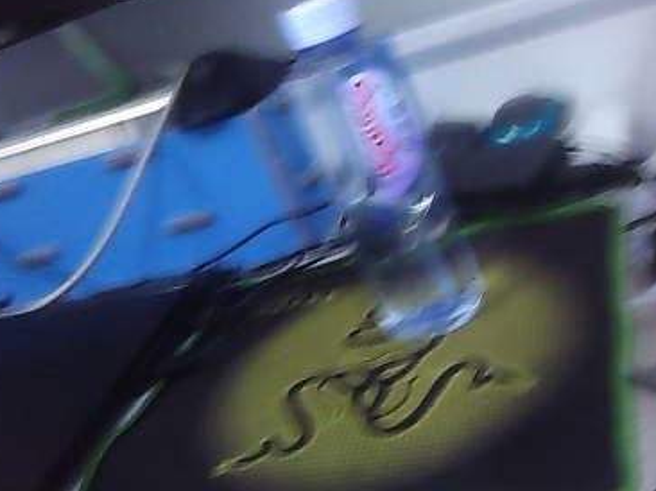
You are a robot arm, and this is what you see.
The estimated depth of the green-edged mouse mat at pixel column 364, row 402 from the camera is 40.5 cm.
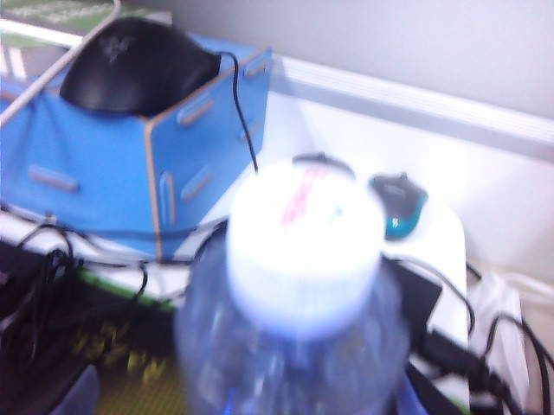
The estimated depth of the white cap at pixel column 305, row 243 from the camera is 7.4 cm.
